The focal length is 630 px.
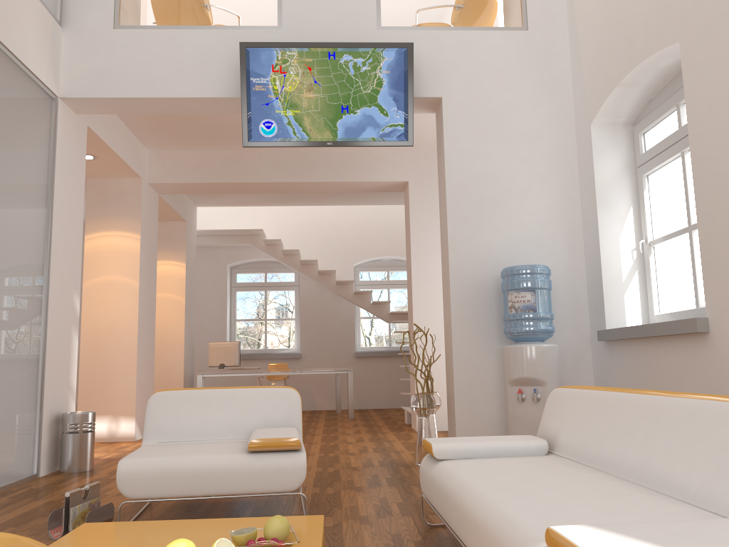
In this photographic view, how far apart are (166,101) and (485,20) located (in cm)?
280

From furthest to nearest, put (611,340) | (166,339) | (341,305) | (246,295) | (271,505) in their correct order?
1. (246,295)
2. (341,305)
3. (166,339)
4. (611,340)
5. (271,505)

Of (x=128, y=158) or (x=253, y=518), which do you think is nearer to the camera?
(x=253, y=518)

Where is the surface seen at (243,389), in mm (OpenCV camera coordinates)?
(-728, 703, 3811)

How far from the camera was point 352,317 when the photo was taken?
37.4ft

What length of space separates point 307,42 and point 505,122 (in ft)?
5.76

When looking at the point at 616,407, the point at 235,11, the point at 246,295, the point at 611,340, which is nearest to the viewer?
the point at 616,407

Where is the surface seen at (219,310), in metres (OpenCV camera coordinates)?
(-2.60, 0.66, 11.32)

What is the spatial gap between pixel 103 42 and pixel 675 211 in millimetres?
4824

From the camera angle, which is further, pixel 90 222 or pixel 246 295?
pixel 246 295

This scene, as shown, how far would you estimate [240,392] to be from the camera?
3800mm

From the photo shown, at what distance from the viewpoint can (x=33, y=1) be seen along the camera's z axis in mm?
4729

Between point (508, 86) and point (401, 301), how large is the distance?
855 cm

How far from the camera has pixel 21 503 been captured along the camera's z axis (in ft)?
12.5

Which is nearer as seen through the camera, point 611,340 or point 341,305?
point 611,340

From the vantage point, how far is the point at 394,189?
26.5 feet

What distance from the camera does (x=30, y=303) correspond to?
15.3 ft

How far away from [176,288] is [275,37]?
5.11 m

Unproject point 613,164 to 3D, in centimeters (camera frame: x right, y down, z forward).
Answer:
(196, -85, 497)

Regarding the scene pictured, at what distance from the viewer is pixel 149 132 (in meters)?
7.04

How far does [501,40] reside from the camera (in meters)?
5.40

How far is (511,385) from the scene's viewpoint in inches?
183

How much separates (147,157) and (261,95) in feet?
10.2
